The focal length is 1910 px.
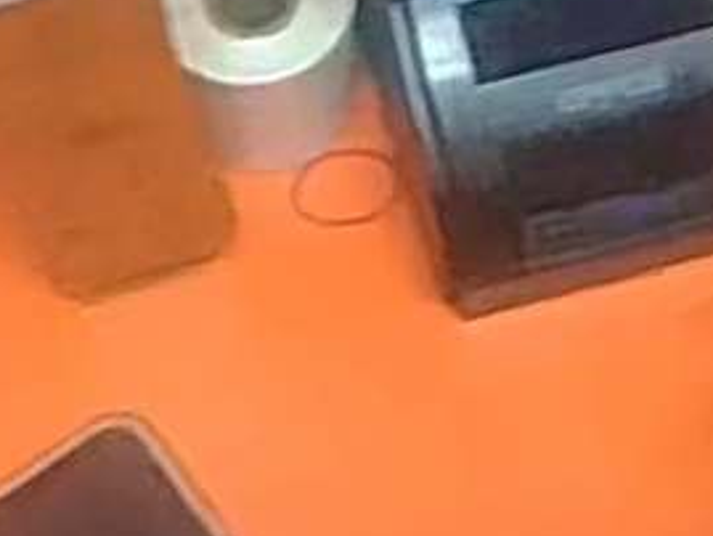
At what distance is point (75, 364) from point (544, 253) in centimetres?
16.5

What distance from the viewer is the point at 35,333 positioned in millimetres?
652

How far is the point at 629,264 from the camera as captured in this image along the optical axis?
61.8 cm

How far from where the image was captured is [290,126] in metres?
0.667

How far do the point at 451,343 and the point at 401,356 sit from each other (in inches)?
0.70

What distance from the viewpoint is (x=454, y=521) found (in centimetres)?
64.0

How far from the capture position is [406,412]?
648 mm

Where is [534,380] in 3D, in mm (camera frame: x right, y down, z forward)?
(60, 38, 640)

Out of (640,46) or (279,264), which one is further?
(279,264)

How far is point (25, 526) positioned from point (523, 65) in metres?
0.211

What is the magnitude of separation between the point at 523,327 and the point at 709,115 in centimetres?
9.7

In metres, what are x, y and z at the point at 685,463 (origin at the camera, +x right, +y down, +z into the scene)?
(0.107, 0.064, 0.618)

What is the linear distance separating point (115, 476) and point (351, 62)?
0.164 meters

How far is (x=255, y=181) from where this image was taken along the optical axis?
26.33 inches

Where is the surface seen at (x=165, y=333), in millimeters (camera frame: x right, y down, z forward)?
(-65, 22, 660)

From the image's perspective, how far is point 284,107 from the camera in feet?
2.184

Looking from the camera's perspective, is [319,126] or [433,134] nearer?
[433,134]

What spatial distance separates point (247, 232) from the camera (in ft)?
2.184

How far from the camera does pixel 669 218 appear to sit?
24.13 inches

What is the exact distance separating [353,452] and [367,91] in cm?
12.5
